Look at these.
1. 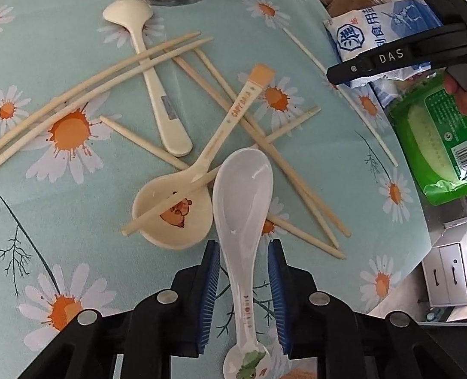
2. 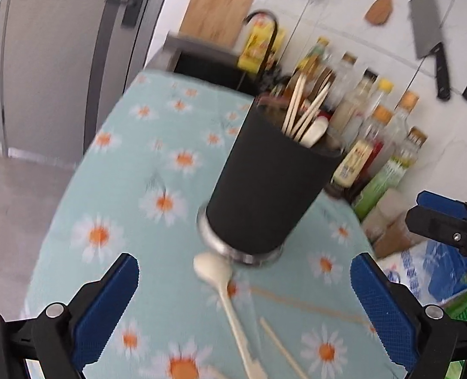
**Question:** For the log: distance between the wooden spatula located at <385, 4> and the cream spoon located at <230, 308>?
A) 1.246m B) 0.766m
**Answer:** B)

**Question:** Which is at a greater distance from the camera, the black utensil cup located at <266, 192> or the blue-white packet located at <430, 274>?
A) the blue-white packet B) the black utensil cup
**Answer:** A)

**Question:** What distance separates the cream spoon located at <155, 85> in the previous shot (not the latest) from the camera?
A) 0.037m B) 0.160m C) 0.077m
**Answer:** B)

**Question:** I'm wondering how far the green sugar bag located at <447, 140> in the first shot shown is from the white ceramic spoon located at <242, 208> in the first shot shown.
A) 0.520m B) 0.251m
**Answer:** B)

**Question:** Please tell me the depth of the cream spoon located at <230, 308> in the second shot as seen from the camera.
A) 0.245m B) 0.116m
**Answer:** A)

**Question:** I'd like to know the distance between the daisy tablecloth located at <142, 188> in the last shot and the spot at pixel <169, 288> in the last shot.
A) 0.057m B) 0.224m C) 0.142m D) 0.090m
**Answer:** C)

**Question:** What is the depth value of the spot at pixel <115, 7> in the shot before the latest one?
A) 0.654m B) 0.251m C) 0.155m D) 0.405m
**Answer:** C)

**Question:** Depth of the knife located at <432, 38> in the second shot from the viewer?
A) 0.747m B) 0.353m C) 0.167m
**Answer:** B)

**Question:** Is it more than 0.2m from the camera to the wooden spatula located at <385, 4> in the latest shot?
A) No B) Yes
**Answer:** B)

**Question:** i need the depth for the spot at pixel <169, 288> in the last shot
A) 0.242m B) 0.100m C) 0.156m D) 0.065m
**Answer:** A)

